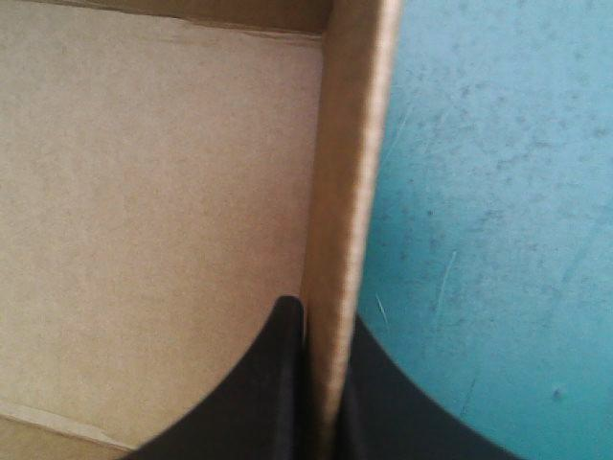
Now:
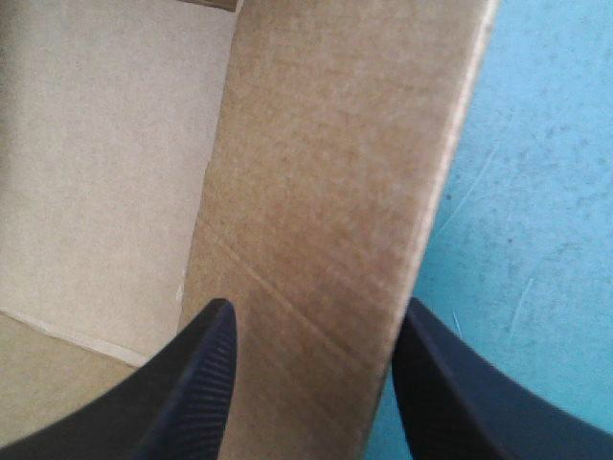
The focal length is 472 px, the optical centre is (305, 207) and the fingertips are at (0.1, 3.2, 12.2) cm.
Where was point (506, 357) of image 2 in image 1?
[434, 338]
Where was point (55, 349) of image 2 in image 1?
out of view
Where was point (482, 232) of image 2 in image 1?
[399, 206]
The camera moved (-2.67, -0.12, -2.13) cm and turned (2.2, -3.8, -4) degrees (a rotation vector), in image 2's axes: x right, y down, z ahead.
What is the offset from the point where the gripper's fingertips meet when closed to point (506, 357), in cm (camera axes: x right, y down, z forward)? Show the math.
Match in image 1: (434, 338)
Lens distortion: small
Without the rotation = (434, 338) rotated by (-2.2, 3.8, 4) degrees = (460, 371)
Shift in x = 460 - 506 = -46 px
Pixels from centre = 460 - 305 = 155 px
Depth = (focal length · move right - pixels from centre · move ahead) / shift = (472 · (-2.67) - 155 · (-2.13)) / (-46) = (-1260.24 - (-330.15)) / (-46) = -930.09 / (-46) = 20.2 cm
Right of the camera = (x - centre x) · depth / focal length = (506 - 305) · 20.2 / 472 = 8.6 cm
Down from the camera = (y - centre y) · depth / focal length = (357 - 207) · 20.2 / 472 = 6.4 cm
Offset = (right, down, depth) - fingertips = (8.6, 6.4, 20.2) - (0.1, 3.2, 12.2) = (8.5, 3.2, 8.0) cm
Between the fingers? no
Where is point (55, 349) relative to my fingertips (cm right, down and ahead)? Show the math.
Match in image 1: out of view, so can't triangulate
Depth ≈ 23.9 cm
Right of the camera ≈ -12.5 cm
Down from the camera ≈ 7.1 cm
Offset = (right, down, depth) - fingertips = (-12.5, 7.1, 23.9) - (0.1, 3.2, 12.2) = (-12.6, 3.9, 11.7) cm
Between the fingers? no
